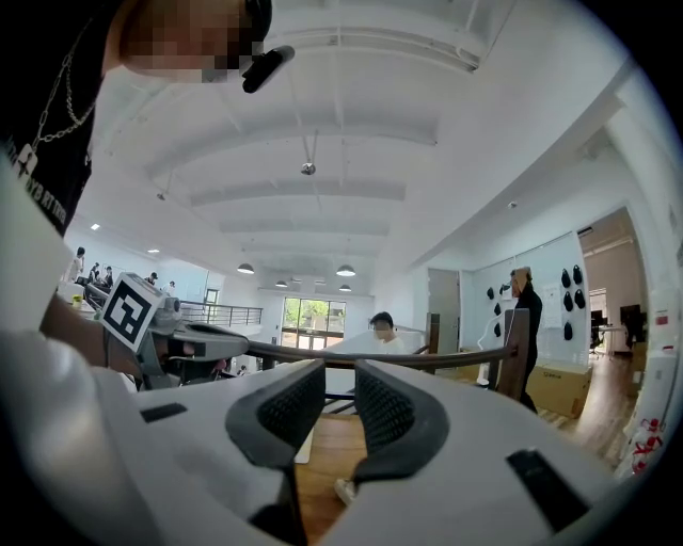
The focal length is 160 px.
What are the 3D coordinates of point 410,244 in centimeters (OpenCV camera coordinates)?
(122.8, -60.9, 276.5)

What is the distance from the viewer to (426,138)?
1637 millimetres

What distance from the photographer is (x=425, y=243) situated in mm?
2178

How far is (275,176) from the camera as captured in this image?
2730 millimetres

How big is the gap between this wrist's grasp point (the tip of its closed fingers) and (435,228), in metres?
2.258

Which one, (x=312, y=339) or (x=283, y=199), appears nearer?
(x=283, y=199)

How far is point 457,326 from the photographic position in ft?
10.053

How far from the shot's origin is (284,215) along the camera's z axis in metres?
3.997

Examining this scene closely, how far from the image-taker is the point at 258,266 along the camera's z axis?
19.875ft

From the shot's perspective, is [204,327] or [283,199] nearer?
[204,327]

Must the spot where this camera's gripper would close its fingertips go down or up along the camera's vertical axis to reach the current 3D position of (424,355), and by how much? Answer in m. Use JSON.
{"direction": "down", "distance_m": 0.364}

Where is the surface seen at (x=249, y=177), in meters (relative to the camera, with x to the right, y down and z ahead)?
(-1.888, -2.046, 2.697)

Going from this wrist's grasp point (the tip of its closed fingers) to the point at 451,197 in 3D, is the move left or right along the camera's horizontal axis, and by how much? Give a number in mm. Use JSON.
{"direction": "right", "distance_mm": 1218}

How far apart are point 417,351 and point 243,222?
17.405 ft

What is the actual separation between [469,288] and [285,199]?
15.464ft

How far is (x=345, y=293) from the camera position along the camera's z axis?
6.129 meters

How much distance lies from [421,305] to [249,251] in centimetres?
569.6

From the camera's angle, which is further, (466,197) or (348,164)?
(348,164)

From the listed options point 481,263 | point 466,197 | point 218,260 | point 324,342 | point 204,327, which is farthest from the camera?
point 324,342

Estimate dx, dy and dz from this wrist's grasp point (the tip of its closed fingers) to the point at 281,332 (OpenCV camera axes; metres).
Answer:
(-2.346, 2.021, 5.725)

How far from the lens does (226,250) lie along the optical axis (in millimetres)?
4891

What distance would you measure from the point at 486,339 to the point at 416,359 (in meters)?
3.259

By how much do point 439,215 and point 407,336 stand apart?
1.686 meters

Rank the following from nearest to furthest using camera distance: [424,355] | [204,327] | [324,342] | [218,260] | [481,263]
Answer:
[204,327] < [424,355] < [481,263] < [218,260] < [324,342]

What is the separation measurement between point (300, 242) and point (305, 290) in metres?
1.860

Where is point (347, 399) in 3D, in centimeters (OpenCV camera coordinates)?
(2.6, 63.6, 73.3)

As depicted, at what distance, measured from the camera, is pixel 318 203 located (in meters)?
3.280
